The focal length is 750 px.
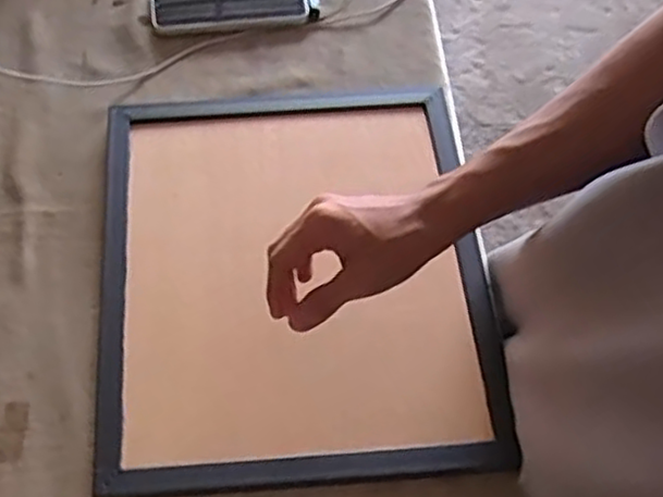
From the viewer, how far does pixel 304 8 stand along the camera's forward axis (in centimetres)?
81.1

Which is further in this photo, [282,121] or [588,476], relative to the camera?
[282,121]

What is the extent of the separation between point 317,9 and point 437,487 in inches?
19.95

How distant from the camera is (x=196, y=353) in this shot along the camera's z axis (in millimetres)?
572

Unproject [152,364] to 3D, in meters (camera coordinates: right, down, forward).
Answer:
(-0.137, 0.090, 0.562)

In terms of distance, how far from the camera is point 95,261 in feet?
2.064

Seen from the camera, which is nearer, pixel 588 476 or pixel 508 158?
pixel 588 476

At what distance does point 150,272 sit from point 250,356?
108 mm

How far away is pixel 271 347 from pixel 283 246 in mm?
117

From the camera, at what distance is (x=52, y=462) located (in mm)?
538

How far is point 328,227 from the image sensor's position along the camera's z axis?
1.586ft

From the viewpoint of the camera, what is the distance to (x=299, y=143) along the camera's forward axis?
69.4cm

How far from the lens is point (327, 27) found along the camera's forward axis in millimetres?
797

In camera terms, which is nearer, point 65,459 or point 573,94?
point 573,94

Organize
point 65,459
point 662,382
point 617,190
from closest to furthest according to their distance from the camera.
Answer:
point 662,382 < point 617,190 < point 65,459

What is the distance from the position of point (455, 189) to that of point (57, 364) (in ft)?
1.106

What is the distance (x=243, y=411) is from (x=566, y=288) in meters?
0.270

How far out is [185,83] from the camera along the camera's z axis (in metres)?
0.746

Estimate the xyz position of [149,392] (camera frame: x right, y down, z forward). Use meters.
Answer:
(-0.138, 0.109, 0.552)

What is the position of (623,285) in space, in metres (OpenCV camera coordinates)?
(0.116, 0.016, 0.310)

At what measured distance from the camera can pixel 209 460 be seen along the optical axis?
53.7cm

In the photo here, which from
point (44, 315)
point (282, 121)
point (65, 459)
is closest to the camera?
point (65, 459)

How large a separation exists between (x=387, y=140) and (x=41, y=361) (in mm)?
359
